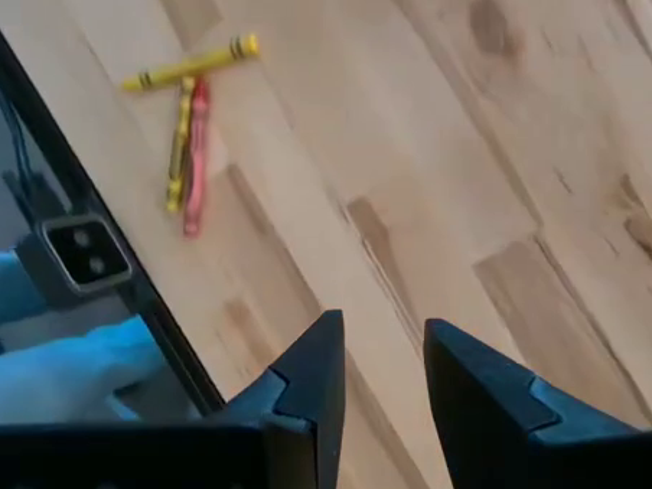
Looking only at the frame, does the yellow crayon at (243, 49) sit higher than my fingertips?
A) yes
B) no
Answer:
A
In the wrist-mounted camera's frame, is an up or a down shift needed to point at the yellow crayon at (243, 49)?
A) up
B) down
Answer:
A
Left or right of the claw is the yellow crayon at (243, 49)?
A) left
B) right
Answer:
A
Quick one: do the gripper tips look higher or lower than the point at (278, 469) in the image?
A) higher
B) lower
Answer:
A
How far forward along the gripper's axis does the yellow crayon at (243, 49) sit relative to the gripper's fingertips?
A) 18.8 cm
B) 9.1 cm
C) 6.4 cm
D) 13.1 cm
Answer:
A
